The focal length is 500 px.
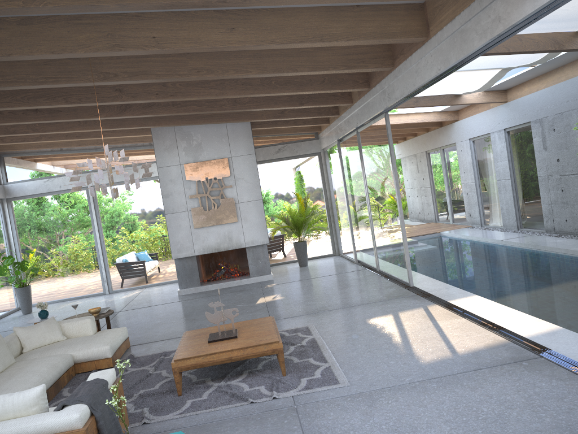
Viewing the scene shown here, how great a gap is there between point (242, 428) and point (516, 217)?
10.3m

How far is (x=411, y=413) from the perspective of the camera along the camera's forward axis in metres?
3.62

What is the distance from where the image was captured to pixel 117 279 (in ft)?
40.6

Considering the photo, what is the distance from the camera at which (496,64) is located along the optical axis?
28.1ft

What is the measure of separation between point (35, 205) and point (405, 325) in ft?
32.6

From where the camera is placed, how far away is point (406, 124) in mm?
15544

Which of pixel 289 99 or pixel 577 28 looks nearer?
pixel 577 28

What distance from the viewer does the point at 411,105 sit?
11642 mm

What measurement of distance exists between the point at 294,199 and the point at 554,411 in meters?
9.74

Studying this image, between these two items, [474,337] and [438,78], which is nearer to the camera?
[474,337]

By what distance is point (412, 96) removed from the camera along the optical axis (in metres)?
6.55

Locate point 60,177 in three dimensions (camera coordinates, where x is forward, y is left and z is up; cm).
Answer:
(1212, 554, 96)

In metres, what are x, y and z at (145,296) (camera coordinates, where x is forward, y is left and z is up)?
(10.95, 3.14, -1.75)

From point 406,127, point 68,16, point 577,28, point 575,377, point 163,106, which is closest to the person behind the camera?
point 575,377

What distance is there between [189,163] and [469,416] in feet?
26.4

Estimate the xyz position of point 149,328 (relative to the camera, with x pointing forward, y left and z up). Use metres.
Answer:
(7.75, 2.15, -1.73)

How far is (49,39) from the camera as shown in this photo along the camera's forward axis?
498cm

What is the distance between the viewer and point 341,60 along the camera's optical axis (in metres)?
6.47

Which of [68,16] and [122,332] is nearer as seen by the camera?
[68,16]

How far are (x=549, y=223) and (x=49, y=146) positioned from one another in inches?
447

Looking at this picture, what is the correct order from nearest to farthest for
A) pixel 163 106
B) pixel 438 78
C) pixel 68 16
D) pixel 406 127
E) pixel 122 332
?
pixel 68 16, pixel 438 78, pixel 122 332, pixel 163 106, pixel 406 127

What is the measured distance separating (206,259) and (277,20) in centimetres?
818

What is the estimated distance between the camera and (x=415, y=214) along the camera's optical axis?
1906 centimetres
